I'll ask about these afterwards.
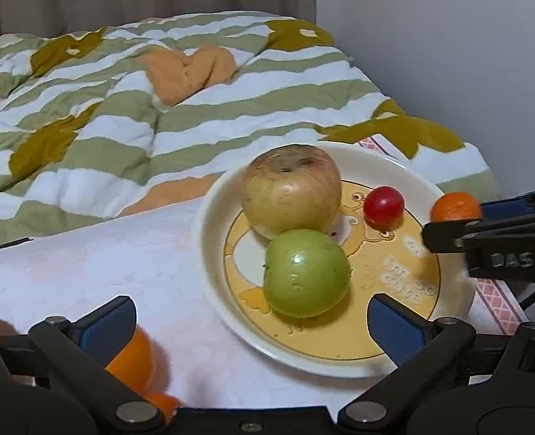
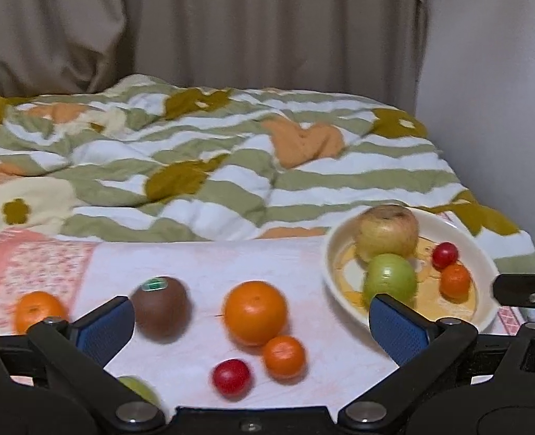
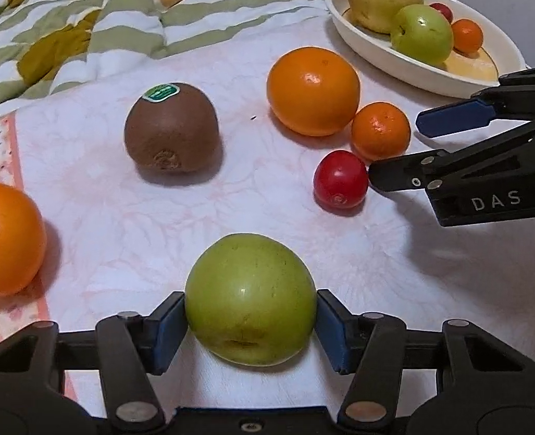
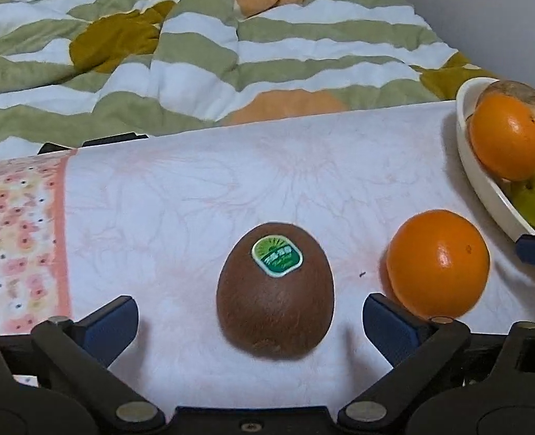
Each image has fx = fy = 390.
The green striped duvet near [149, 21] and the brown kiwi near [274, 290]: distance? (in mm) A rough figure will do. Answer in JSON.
{"estimate_mm": 584}
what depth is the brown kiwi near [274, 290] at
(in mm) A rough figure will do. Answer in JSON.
{"estimate_mm": 155}
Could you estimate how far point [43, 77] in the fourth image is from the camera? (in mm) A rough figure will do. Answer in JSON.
{"estimate_mm": 482}
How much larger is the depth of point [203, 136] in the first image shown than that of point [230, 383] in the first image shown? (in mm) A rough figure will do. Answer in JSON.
{"estimate_mm": 473}
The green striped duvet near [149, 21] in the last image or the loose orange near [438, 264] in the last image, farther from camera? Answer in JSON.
{"estimate": "green striped duvet"}
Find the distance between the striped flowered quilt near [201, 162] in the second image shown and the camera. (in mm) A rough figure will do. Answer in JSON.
{"estimate_mm": 922}
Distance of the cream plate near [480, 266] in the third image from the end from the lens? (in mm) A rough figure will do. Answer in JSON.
{"estimate_mm": 396}
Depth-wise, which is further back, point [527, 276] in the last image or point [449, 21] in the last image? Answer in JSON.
{"estimate": "point [449, 21] in the last image"}
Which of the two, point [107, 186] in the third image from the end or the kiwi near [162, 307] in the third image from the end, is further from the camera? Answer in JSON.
{"estimate": "point [107, 186] in the third image from the end"}
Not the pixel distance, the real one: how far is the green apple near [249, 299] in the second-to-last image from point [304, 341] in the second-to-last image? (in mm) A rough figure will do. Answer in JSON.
{"estimate_mm": 31}
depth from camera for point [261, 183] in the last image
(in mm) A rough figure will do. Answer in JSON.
{"estimate_mm": 229}
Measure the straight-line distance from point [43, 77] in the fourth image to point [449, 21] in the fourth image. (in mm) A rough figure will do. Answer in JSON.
{"estimate_mm": 986}
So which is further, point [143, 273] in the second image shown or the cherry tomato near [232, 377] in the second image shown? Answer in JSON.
{"estimate": "point [143, 273] in the second image shown"}
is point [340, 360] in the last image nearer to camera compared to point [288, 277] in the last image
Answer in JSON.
{"estimate": false}
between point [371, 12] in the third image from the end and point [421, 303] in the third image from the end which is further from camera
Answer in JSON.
{"estimate": "point [371, 12] in the third image from the end"}
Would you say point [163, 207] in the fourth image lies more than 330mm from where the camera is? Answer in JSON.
{"estimate": false}
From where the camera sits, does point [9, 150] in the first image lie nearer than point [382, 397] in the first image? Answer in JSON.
{"estimate": false}
